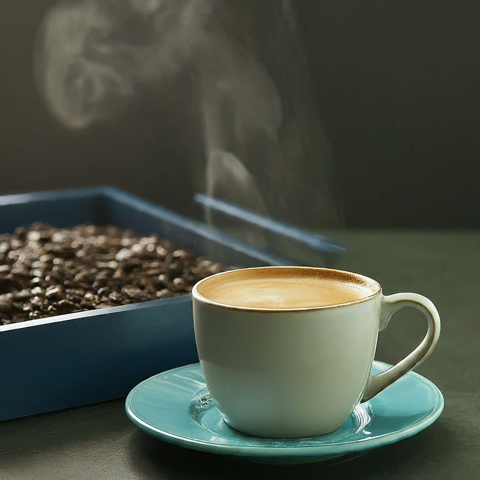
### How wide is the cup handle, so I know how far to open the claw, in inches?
1.1 inches

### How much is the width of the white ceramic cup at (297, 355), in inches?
3.1 inches

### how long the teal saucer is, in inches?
5.8 inches

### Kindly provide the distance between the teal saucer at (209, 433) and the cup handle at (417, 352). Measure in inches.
4.2 inches

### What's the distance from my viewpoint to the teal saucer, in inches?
20.4 inches

